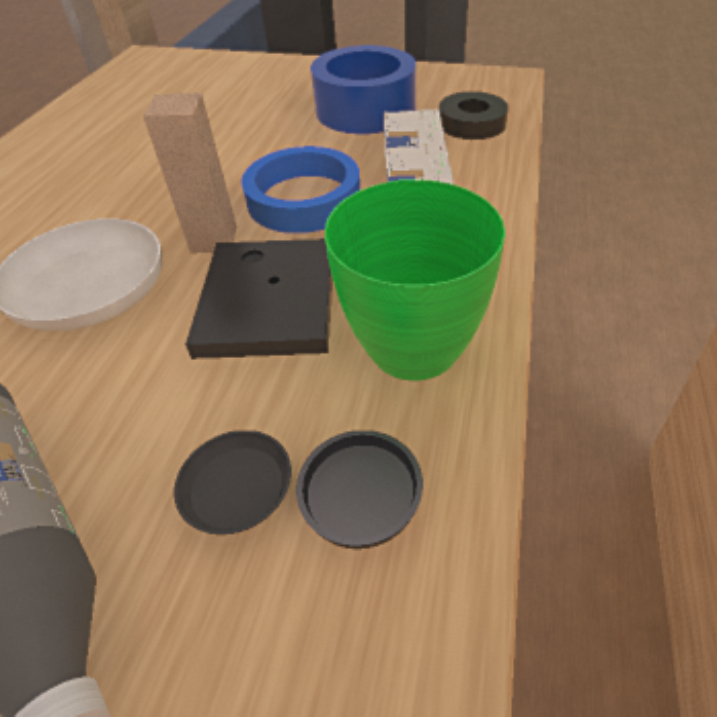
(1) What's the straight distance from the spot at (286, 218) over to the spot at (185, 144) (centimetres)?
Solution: ~9.5 cm
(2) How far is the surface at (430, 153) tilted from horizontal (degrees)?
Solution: ~0 degrees
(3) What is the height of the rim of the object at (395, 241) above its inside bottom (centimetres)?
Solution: ~9.1 cm
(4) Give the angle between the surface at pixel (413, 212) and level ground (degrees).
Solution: ~86 degrees
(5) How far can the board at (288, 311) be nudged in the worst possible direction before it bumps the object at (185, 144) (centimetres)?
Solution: ~0.6 cm
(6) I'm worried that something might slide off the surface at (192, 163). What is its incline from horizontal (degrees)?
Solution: ~90 degrees
